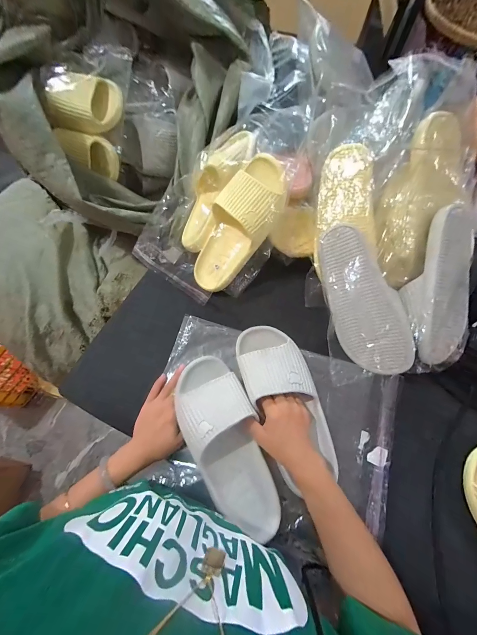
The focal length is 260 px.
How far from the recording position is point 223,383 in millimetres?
397

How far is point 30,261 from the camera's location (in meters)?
0.67

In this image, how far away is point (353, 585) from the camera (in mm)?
308

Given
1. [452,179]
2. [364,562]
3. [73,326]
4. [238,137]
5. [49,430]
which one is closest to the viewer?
[364,562]

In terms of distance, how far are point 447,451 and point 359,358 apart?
0.631ft

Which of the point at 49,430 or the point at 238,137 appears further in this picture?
the point at 49,430

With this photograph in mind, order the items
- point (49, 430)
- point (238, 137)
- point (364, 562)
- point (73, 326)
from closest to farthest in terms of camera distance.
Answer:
1. point (364, 562)
2. point (238, 137)
3. point (73, 326)
4. point (49, 430)

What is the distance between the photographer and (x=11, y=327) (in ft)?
2.20

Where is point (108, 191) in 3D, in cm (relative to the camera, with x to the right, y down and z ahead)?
(-26.1, -25.2, 51.2)

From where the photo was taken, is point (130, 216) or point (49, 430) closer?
point (130, 216)

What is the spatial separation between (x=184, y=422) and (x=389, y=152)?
1.694 ft

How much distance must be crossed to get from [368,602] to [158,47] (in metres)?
1.24

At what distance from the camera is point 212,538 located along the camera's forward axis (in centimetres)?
26.9

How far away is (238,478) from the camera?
1.227ft

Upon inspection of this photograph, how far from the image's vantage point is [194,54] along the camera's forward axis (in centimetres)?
55.6

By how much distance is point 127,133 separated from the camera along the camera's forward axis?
0.55m

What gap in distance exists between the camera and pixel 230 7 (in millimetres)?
534

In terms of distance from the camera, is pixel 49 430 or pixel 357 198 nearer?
pixel 357 198

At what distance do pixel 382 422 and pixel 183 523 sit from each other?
335mm

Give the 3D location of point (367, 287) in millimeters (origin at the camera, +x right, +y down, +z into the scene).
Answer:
(211, -50, 418)

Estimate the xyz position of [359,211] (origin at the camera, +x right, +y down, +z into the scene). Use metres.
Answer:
(0.192, -0.168, 0.406)

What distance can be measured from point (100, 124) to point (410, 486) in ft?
2.80

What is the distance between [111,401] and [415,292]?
0.60 m
